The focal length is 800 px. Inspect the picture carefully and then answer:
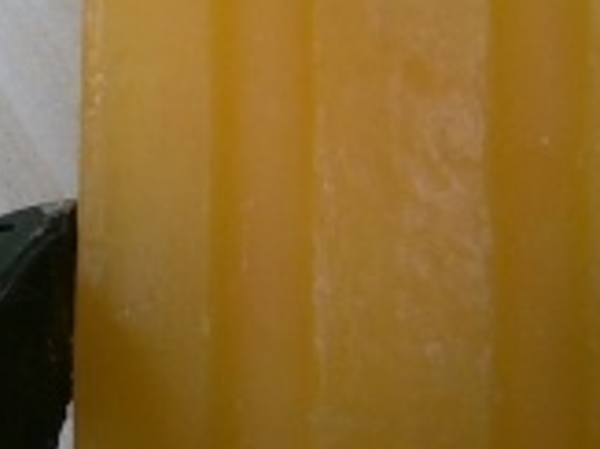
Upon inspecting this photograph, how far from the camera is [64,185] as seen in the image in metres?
0.116

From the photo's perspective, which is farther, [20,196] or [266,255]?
[20,196]

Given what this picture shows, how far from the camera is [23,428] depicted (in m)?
0.079

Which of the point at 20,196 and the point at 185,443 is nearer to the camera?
the point at 185,443

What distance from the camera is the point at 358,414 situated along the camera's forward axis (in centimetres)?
7.5

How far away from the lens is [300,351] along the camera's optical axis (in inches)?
2.96

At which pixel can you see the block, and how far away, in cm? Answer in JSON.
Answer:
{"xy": [399, 244], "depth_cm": 7.5}

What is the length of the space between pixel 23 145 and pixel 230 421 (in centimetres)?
5.8

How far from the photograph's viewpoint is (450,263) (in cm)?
7.5

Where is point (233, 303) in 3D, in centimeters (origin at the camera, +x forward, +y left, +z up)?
(7.6, 0.6, -0.7)

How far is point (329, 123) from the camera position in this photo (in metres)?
0.075

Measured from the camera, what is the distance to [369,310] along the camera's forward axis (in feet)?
0.245

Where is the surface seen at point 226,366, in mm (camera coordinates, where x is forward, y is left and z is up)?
(76, 7, -13)

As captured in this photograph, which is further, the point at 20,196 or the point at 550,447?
the point at 20,196

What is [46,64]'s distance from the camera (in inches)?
4.54

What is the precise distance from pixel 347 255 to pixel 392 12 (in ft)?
0.103

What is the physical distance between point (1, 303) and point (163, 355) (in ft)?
0.051
